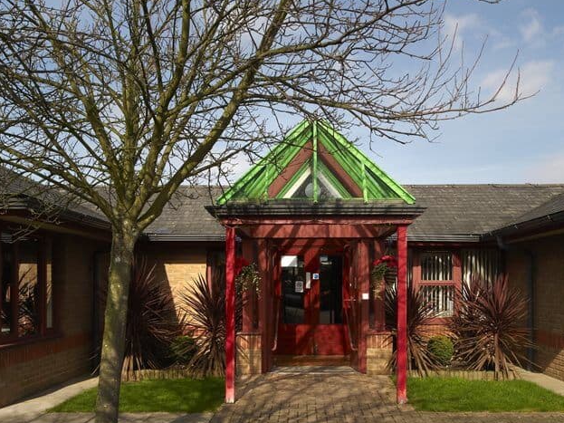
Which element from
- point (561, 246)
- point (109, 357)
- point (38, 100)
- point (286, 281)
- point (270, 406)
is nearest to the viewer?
point (38, 100)

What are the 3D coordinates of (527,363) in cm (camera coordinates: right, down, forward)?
(514, 319, 1361)

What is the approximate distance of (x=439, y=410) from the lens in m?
9.35

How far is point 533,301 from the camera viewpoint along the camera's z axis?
13.7 meters

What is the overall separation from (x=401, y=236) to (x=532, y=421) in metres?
3.19

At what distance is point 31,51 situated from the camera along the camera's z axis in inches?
197

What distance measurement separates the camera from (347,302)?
13.8 meters

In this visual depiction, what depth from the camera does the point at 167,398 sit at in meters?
10.3

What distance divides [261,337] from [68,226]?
4.05 meters

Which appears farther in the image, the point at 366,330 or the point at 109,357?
the point at 366,330

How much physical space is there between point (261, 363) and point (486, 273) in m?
5.93

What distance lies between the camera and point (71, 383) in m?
12.2

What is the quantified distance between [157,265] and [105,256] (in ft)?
3.93

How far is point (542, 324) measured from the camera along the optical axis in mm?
13223

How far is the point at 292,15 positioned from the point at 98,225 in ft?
21.4

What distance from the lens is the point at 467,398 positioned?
1009 centimetres

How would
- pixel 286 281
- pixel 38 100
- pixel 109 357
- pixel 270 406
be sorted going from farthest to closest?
pixel 286 281, pixel 270 406, pixel 109 357, pixel 38 100

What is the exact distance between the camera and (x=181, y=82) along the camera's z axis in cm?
665

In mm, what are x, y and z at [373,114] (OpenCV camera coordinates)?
(862, -911, 6185)

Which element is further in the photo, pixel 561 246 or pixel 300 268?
pixel 300 268

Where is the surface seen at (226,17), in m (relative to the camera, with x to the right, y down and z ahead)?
(-0.54, -1.90, 6.50)

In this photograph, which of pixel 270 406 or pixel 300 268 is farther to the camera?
pixel 300 268

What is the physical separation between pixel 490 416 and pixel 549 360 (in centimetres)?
444
